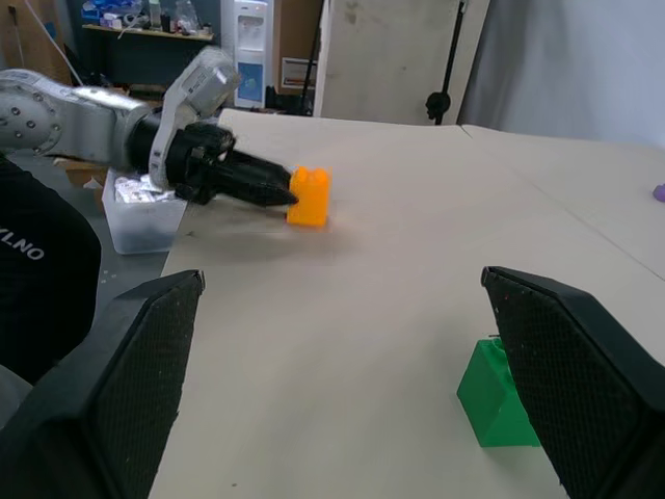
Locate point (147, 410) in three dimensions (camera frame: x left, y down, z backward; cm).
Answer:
(3.0, 2.8, -6.9)

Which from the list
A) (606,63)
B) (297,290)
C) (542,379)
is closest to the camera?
(542,379)

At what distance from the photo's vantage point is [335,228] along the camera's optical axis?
13.58 inches

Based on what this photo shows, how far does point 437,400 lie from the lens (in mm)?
203

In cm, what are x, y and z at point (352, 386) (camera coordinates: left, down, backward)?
(-1.4, 7.0, -20.5)

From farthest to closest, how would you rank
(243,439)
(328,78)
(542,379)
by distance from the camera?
(328,78) > (243,439) > (542,379)

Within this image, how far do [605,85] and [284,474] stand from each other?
104.9cm

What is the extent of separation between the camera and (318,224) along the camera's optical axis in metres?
0.34

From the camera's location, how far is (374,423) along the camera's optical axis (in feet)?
0.62

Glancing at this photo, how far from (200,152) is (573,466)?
0.30 metres

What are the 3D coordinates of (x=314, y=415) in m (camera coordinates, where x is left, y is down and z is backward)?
(0.005, 0.077, -0.188)

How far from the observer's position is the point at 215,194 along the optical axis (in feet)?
1.09

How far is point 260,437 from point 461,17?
1.25 meters

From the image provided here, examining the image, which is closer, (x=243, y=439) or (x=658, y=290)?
(x=243, y=439)

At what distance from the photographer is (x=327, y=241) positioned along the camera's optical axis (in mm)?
325

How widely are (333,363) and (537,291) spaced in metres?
0.15

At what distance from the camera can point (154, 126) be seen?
0.33 m

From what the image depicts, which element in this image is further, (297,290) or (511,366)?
(297,290)

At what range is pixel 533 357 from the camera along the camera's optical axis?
0.08 meters

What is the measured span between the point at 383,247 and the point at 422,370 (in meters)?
0.12

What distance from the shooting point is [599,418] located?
2.49 inches

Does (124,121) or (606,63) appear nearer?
(124,121)

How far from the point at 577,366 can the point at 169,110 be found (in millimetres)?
316
